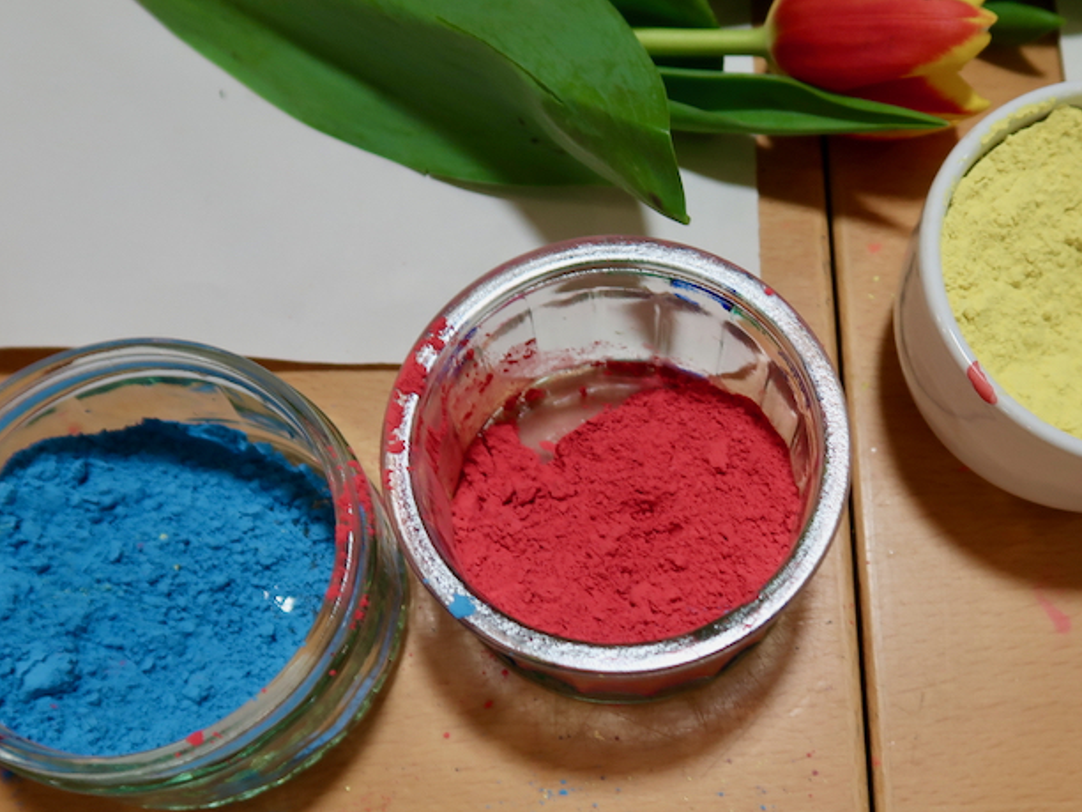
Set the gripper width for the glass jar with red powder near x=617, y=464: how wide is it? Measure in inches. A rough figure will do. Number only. 3
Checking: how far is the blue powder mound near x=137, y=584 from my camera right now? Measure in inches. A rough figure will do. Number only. 8
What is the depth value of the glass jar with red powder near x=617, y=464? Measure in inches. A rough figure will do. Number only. 8
